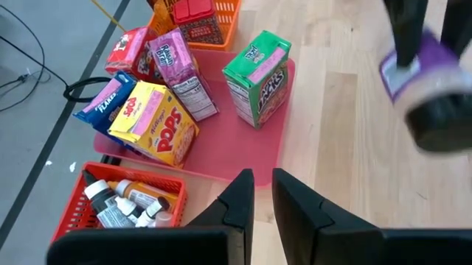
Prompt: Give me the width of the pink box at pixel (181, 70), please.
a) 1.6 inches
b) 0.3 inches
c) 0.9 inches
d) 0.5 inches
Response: a

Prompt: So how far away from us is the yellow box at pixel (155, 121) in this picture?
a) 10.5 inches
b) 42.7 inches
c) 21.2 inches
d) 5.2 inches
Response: a

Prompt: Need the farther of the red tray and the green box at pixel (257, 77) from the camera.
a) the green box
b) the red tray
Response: b

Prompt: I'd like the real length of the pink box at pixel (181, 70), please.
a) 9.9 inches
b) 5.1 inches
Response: b

